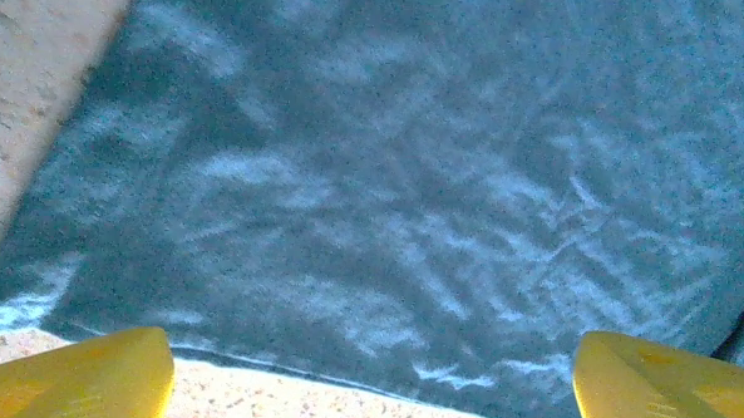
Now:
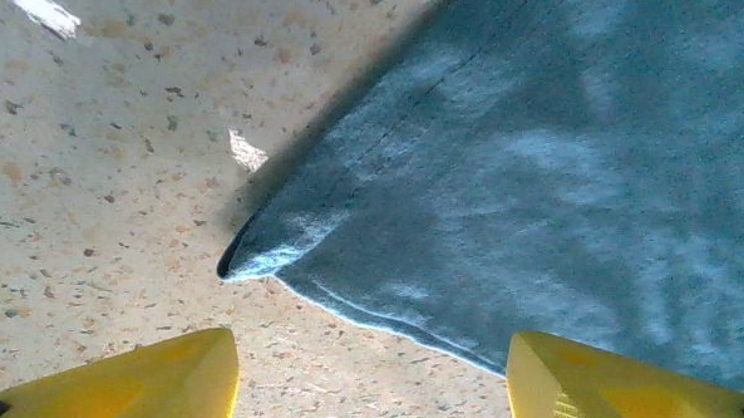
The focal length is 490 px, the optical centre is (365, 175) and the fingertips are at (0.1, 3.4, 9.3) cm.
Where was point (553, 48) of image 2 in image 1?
[200, 89]
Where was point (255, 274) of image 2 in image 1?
[7, 327]
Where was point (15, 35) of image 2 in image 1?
out of view
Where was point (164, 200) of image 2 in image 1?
out of view
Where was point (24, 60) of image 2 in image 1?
out of view
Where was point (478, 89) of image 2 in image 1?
[153, 131]
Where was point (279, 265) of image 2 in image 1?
[35, 316]
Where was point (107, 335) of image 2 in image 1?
out of view
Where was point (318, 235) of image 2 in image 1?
[58, 279]
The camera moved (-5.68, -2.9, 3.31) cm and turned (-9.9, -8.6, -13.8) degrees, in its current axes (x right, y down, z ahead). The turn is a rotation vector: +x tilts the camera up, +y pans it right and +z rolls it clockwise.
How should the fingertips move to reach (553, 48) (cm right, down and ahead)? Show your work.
In image 1: (200, 89)
Lens distortion: small
Corrected for the turn = (200, 89) rotated by (9.9, 8.6, 13.8) degrees = (307, -26)
Shift in x = 307 - 553 = -246 px
Pixels from centre = 307 - 365 = -58 px
Depth = (focal length * move right - pixels from centre * move ahead) / shift = (490 * (-5.68) - (-58) * 3.31) / (-246) = (-2783.2 - (-191.98)) / (-246) = -2591.22 / (-246) = 10.5 cm
Right of the camera = (x - centre x) * depth / focal length = (553 - 365) * 10.5 / 490 = 4.0 cm
Down from the camera = (y - centre y) * depth / focal length = (48 - 175) * 10.5 / 490 = -2.7 cm
Offset = (right, down, depth) - fingertips = (4.0, -2.7, 10.5) - (0.1, 3.4, 9.3) = (3.9, -6.1, 1.2) cm
If I closed now, would that point be between the fingertips? no
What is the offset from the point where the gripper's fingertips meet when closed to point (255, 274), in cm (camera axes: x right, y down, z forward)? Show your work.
In image 1: (7, 327)
Lens distortion: small
Corrected for the turn = (7, 327) rotated by (9.9, 8.6, 13.8) degrees = (102, 159)
Shift in x = 102 - 255 = -153 px
Pixels from centre = 102 - 365 = -263 px
Depth = (focal length * move right - pixels from centre * move ahead) / shift = (490 * (-5.68) - (-263) * 3.31) / (-153) = (-2783.2 - (-870.53)) / (-153) = -1912.67 / (-153) = 12.5 cm
Right of the camera = (x - centre x) * depth / focal length = (255 - 365) * 12.5 / 490 = -2.8 cm
Down from the camera = (y - centre y) * depth / focal length = (274 - 175) * 12.5 / 490 = 2.5 cm
Offset = (right, down, depth) - fingertips = (-2.8, 2.5, 12.5) - (0.1, 3.4, 9.3) = (-2.9, -0.9, 3.2) cm
If I closed now, would that point be between the fingertips? no
